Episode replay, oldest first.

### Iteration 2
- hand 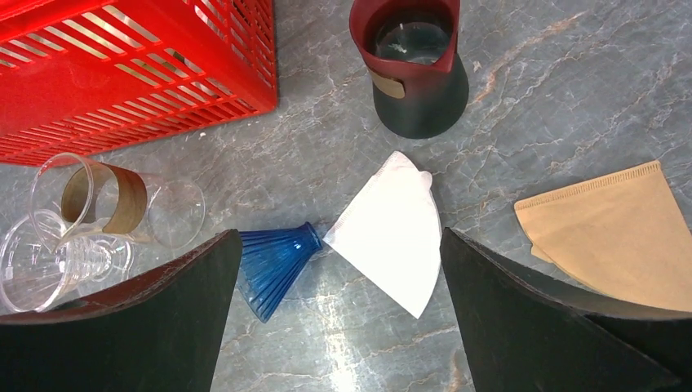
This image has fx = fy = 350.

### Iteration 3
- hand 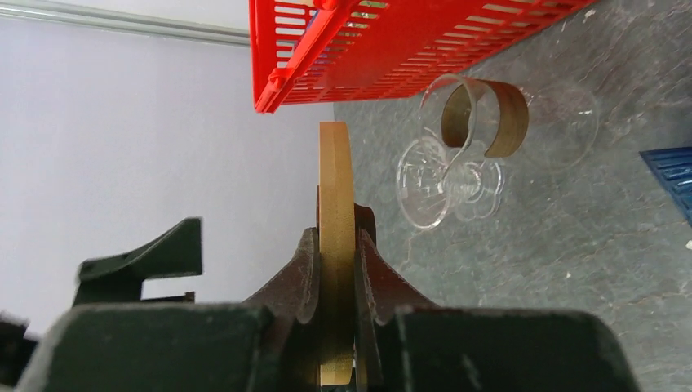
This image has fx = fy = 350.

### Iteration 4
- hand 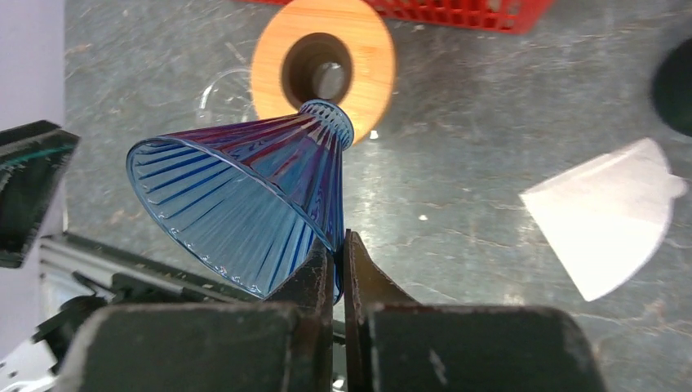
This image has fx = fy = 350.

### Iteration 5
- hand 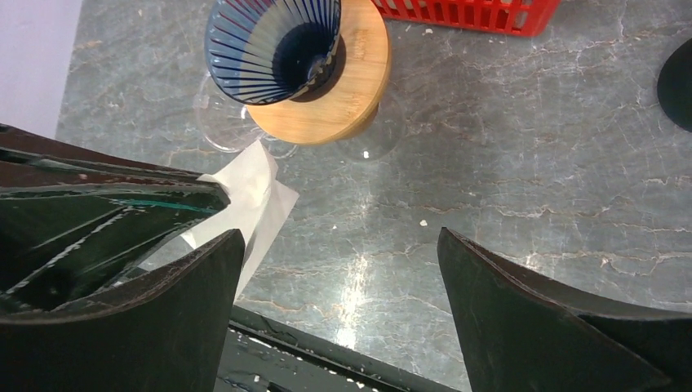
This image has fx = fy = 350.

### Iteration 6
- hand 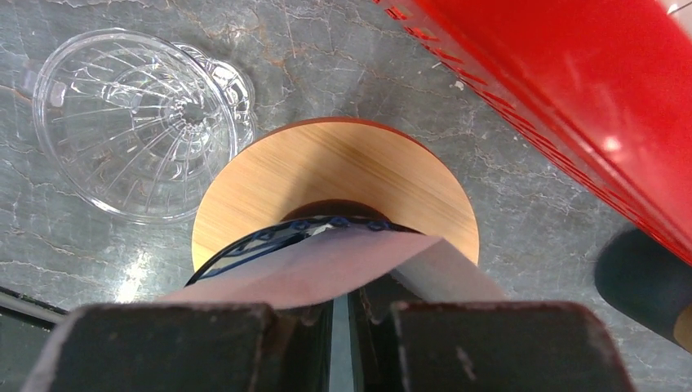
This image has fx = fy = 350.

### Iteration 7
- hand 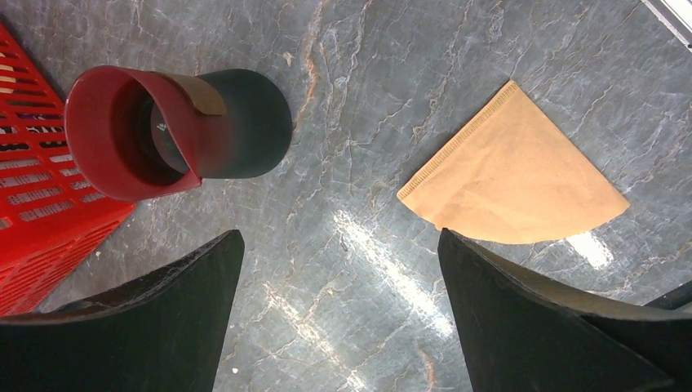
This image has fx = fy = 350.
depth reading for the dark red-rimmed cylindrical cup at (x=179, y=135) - 178mm.
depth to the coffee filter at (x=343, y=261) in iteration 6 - 84mm.
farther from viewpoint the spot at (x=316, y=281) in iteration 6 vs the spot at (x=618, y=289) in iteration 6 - The spot at (x=618, y=289) in iteration 6.
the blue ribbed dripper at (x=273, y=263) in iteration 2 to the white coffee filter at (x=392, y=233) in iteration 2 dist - 112mm.
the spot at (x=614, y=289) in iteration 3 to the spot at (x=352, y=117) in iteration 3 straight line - 576mm.
